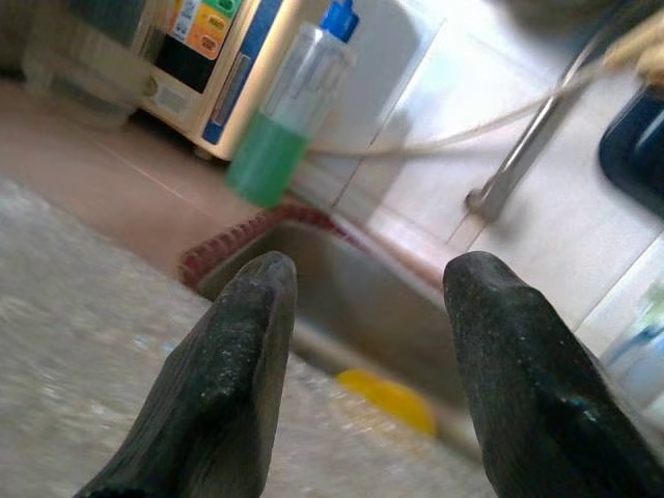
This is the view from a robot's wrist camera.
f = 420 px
Camera-to-pixel <444, 471> range?
A) 5 inches
B) 7 inches
C) 3 inches
B
Where along the depth axis is pixel <615, 292>, counting from the camera?
A) 22 inches
B) 8 inches
C) 5 inches
D) 13 inches
A
Distance of pixel <59, 396> from the lens?
A) 3 inches
B) 5 inches
C) 2 inches
D) 1 inch
B
Under 7 inches from the camera, pixel <246, 30>?
A) Yes
B) No
B
What is the distance between the camera and pixel <332, 298>?
A) 21 inches
B) 10 inches
A
If I'm looking through this camera, how far away is pixel <492, 463>?
A) 8 inches
B) 2 inches
C) 3 inches
D) 5 inches
C
